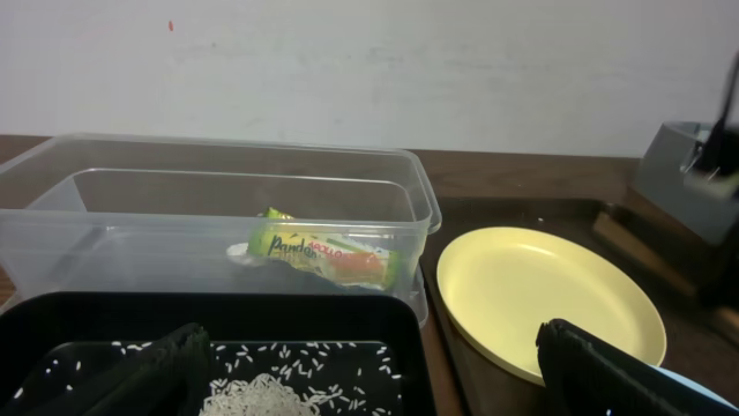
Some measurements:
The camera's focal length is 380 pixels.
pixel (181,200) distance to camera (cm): 36.6
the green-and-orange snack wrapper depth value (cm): 26.3
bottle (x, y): not in frame
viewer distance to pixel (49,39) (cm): 49.1
